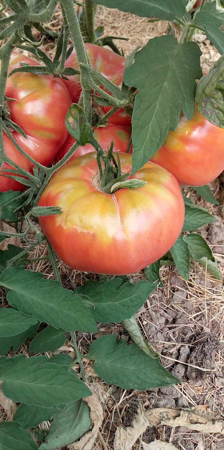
> Does the tomato at column 111, row 218 measure less than 5 cm from side to side?
a: No
b: Yes
a
> How much is the width of the tomato leaf at column 161, row 92?
a: 5.0 cm
b: 2.8 cm
a
> how far away is the tomato at column 111, row 218 from the camera in this shot
a: 37.5 cm
b: 22.6 cm
c: 13.7 cm
a
> The tomato leaf at column 161, row 92, length end to end?
a: 5.1 cm
b: 9.8 cm
b
> Depth to the tomato leaf at column 161, row 92, please.
a: 69.9 cm
b: 36.8 cm
c: 10.2 cm
d: 19.4 cm
b
